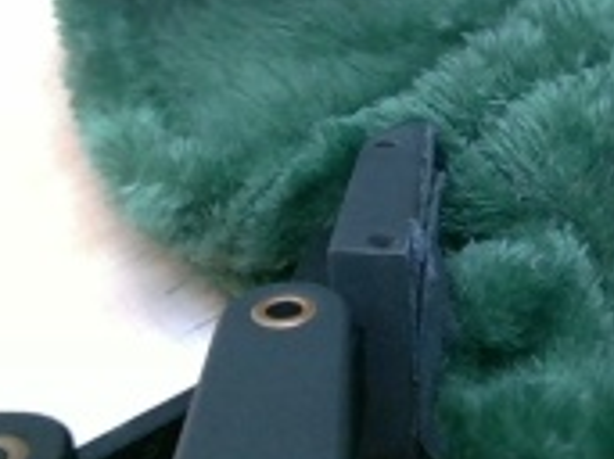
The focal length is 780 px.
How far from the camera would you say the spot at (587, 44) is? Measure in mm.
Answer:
104 mm
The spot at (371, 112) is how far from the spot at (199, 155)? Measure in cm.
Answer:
2.3 cm
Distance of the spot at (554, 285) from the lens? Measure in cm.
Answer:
9.5 cm
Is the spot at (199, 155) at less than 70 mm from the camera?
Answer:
no
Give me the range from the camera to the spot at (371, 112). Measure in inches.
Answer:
4.1 in
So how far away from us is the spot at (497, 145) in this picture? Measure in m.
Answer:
0.102 m
